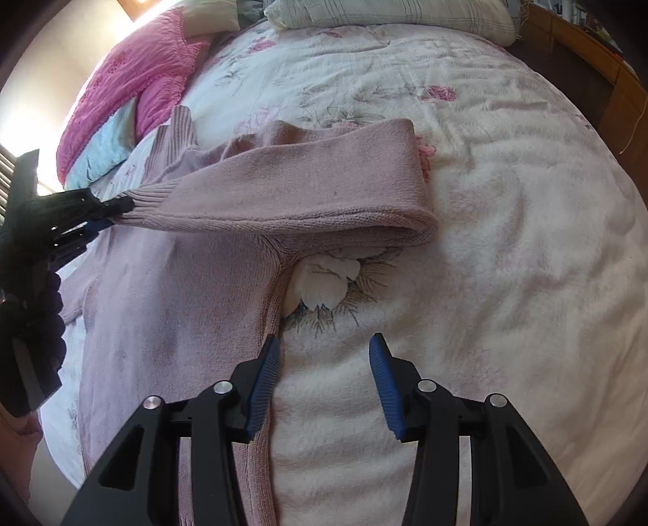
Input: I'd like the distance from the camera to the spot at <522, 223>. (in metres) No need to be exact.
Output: 0.17 metres
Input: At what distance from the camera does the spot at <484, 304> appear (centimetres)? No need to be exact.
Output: 15 centimetres
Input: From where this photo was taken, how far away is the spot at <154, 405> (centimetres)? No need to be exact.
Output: 6 centimetres
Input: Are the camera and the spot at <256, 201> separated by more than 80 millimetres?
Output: yes
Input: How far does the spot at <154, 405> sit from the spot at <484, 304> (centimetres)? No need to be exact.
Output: 20 centimetres
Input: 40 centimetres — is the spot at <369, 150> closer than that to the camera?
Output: yes
